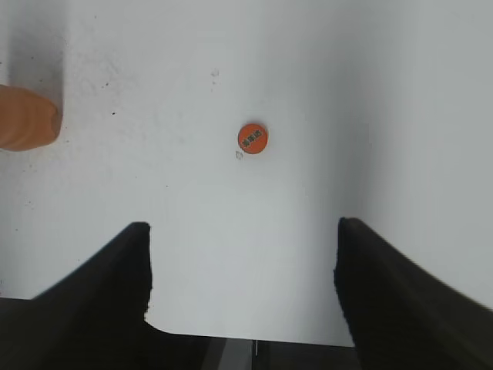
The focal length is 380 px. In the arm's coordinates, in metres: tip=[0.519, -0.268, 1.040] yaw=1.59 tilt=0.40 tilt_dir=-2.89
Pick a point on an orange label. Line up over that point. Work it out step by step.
Orange label: pixel (252, 136)
Going straight down, the gripper lands at: (265, 187)
Offset right in the picture ≈ -0.012 m
Offset up in the picture ≈ 0.050 m
Picture right, in the arm's axes = (cos(yaw), sin(yaw)) = (cos(1.59), sin(1.59)) = (-0.019, 1.000)
Picture up, in the arm's axes = (-sin(yaw), cos(yaw)) = (-1.000, -0.019)
Move = offset right * picture right + offset up * picture up = -0.012 * (-0.019, 1.000) + 0.050 * (-1.000, -0.019) = (-0.050, -0.013) m
New position = tip + move = (0.519, -0.268) + (-0.050, -0.013) = (0.469, -0.281) m
Length of the move = sqrt((-0.050)^2 + (-0.013)^2) = 0.052 m
Lined up before the move (within 0.02 m)? 0.052 >= 0.02, so no
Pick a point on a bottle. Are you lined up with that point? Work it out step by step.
Bottle: pixel (29, 117)
Going straight down, the gripper lands at: (265, 187)
Offset right in the picture ≈ -0.209 m
Offset up in the picture ≈ 0.066 m
Picture right, in the arm's axes = (cos(yaw), sin(yaw)) = (cos(1.59), sin(1.59)) = (-0.019, 1.000)
Picture up, in the arm's axes = (-sin(yaw), cos(yaw)) = (-1.000, -0.019)
Move = offset right * picture right + offset up * picture up = -0.209 * (-0.019, 1.000) + 0.066 * (-1.000, -0.019) = (-0.062, -0.210) m
New position = tip + move = (0.519, -0.268) + (-0.062, -0.210) = (0.457, -0.478) m
Length of the move = sqrt((-0.062)^2 + (-0.210)^2) = 0.219 m
Lined up (within 0.02 m)? 0.219 >= 0.02, so no
